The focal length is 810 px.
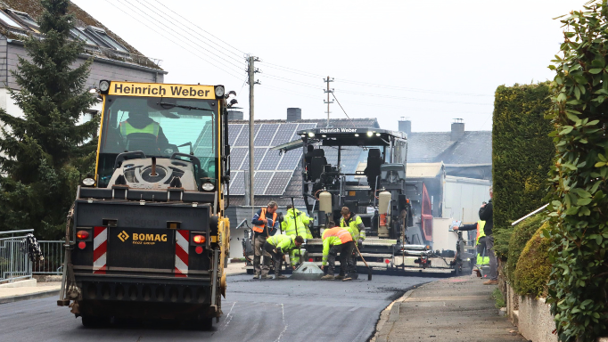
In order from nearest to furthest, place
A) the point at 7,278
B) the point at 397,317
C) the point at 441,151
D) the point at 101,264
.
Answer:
the point at 101,264
the point at 397,317
the point at 7,278
the point at 441,151

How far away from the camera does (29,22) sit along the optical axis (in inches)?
1155

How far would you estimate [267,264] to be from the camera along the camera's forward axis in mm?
18910

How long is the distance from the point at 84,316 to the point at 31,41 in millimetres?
12736

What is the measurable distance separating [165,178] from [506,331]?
4.47 meters

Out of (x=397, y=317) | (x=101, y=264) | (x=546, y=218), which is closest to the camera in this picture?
(x=546, y=218)

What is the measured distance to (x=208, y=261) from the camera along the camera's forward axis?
9.19 metres

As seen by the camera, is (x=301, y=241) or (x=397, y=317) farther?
(x=301, y=241)

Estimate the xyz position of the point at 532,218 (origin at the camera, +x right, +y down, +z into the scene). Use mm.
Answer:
(2744, 573, 9684)

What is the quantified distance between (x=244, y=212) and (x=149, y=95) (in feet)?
64.7

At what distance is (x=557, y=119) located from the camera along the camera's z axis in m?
6.53

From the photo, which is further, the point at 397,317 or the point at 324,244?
the point at 324,244

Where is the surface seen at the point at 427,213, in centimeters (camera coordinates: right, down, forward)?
(388, 133, 2545)

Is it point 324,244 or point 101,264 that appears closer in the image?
point 101,264

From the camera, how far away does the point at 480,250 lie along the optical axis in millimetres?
21102

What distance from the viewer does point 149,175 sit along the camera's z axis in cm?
997

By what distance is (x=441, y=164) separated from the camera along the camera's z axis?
2784cm

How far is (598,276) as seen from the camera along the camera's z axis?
5932 millimetres

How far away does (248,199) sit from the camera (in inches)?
1268

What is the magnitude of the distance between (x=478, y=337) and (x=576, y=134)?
12.1 ft

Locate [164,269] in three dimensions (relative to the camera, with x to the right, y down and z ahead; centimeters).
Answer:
(-157, 111, 921)

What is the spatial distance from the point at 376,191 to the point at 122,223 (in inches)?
475

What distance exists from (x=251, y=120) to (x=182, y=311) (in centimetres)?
2138
